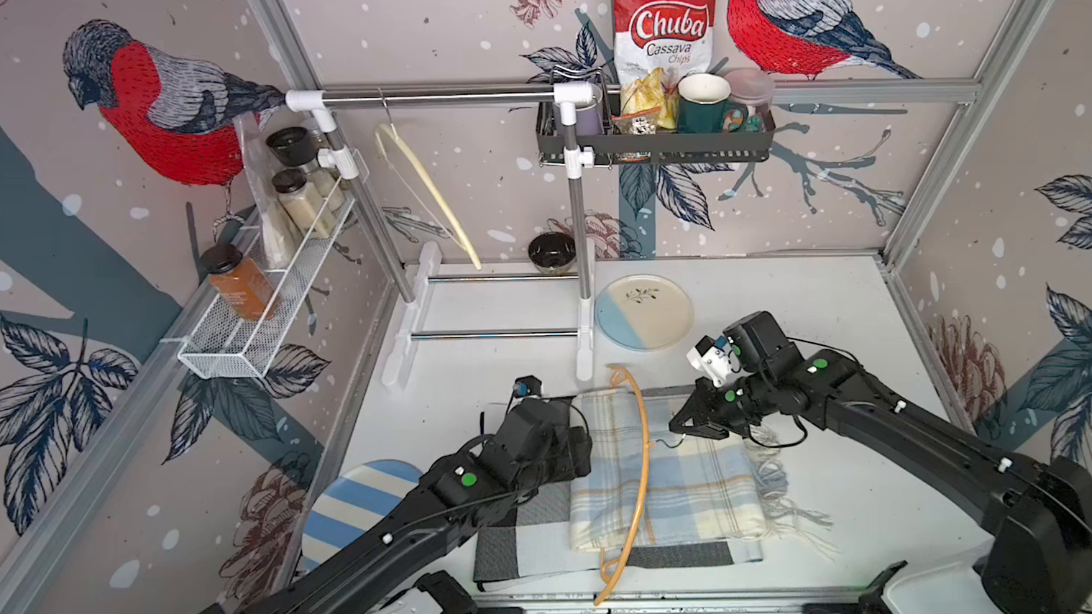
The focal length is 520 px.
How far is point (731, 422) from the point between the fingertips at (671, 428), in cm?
11.1
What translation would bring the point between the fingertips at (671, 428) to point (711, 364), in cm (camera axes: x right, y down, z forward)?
5.8, -9.5, -0.9
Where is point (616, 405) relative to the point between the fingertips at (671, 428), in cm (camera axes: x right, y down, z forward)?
-8.1, -0.5, 14.9
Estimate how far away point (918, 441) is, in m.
0.50
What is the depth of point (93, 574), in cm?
58.1
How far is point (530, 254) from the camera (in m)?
1.19
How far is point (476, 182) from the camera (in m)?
1.13
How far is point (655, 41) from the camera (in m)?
0.80
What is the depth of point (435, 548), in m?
0.51
